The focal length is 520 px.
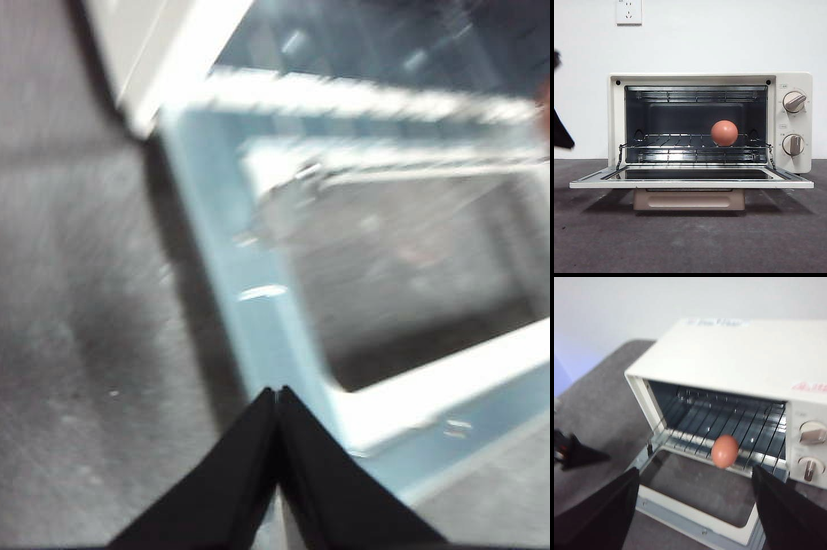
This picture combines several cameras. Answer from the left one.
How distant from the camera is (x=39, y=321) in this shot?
7.47 inches

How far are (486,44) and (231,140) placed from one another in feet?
0.872

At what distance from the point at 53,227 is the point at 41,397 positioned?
2.60 inches

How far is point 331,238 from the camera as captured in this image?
0.919 ft

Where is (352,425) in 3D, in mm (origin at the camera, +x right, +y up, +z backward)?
(28, -55, -190)

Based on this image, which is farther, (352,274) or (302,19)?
(302,19)

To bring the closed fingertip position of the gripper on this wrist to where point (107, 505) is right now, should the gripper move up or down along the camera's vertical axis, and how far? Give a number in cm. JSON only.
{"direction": "down", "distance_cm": 4.9}

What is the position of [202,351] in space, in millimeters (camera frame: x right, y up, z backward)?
(-30, -32, -218)

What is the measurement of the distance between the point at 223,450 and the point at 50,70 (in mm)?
206

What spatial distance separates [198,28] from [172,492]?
0.466 feet

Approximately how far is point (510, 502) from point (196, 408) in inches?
7.18

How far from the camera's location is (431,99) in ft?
0.977

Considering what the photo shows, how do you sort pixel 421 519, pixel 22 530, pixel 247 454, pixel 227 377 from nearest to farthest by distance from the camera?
pixel 421 519 < pixel 247 454 < pixel 22 530 < pixel 227 377

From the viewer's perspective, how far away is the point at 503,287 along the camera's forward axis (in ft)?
1.117

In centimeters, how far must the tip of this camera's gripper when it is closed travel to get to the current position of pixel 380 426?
8.7

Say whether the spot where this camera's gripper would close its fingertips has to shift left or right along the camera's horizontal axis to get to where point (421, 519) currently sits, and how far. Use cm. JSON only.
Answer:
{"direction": "right", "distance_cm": 1.7}

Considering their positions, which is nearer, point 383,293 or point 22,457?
point 22,457

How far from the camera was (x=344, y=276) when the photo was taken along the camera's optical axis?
10.78 inches

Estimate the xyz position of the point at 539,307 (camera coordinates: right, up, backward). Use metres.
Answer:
(0.179, -0.022, -0.353)

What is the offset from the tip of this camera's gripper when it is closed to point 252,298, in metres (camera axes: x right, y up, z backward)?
(-0.010, 0.021, -0.065)

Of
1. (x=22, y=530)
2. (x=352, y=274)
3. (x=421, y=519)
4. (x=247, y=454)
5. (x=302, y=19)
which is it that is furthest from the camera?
(x=302, y=19)

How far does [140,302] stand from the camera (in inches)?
8.34

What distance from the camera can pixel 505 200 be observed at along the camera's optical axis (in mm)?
383

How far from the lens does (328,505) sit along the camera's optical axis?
72 mm

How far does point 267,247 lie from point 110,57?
0.098 metres

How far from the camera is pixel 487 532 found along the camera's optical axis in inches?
10.23

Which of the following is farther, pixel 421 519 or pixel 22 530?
pixel 22 530
